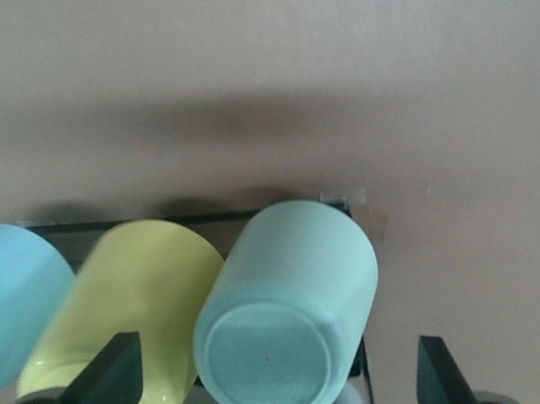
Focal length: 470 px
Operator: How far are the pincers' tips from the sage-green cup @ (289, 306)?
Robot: 1.4cm.
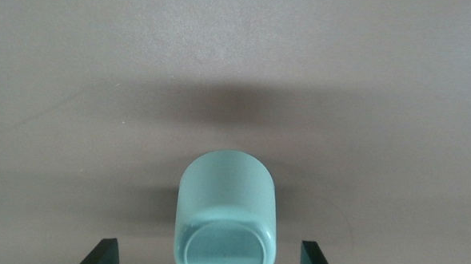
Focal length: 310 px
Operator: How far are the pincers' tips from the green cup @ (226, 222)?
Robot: 1.6cm.
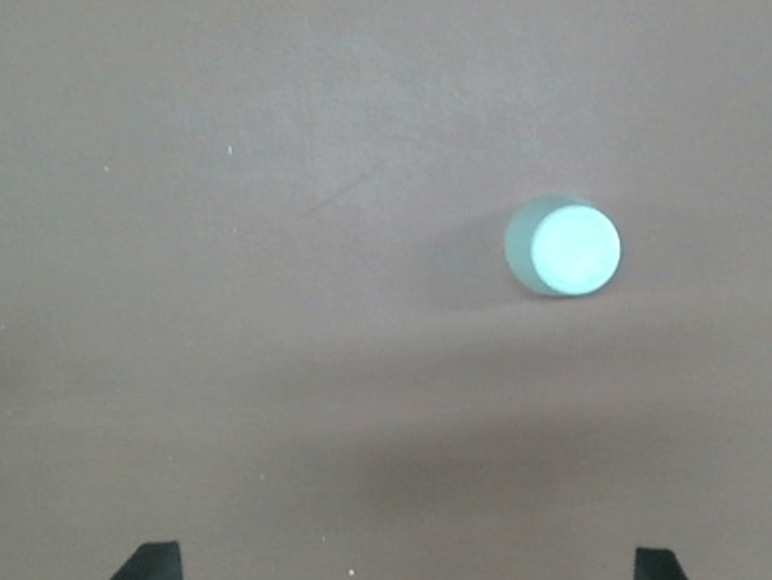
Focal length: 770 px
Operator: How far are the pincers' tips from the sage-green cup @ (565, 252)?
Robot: 33.0cm.
